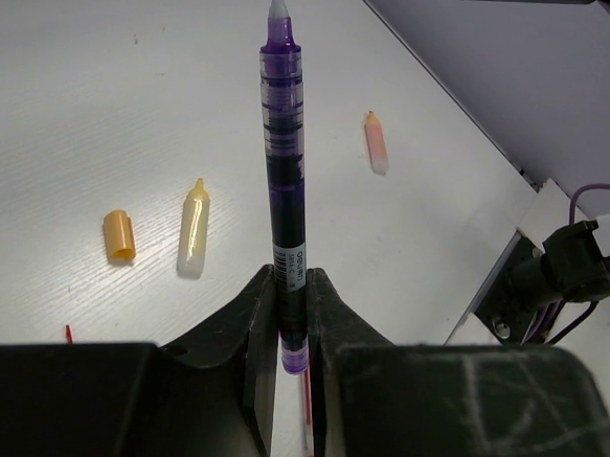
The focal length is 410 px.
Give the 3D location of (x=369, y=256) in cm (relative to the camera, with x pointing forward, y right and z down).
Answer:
(48.9, 7.8, 3.4)

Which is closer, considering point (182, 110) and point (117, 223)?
point (117, 223)

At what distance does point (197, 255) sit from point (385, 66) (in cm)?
48.3

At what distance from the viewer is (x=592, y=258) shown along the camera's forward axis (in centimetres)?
45.0

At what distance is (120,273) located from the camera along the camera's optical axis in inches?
14.08

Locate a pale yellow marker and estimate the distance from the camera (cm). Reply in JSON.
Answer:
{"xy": [191, 240], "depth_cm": 39.3}

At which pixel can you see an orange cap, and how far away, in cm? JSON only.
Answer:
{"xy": [117, 233], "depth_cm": 35.5}

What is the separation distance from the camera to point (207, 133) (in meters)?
0.464

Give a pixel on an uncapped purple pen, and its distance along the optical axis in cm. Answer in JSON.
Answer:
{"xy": [284, 173], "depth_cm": 10.4}

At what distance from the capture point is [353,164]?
1.791ft

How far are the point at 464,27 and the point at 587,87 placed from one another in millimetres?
227

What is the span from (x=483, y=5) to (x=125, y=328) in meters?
0.732

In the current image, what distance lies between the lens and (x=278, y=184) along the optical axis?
0.106 m

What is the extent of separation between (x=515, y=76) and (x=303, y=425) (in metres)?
0.669

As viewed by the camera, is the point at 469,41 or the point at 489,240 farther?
the point at 469,41

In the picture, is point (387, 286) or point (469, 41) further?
point (469, 41)

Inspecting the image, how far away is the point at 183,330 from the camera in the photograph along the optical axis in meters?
0.360

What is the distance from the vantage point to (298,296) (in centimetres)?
12.6

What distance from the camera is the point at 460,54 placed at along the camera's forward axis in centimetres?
74.5

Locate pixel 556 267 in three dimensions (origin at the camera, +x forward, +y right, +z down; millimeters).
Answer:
(486, 303, 47)
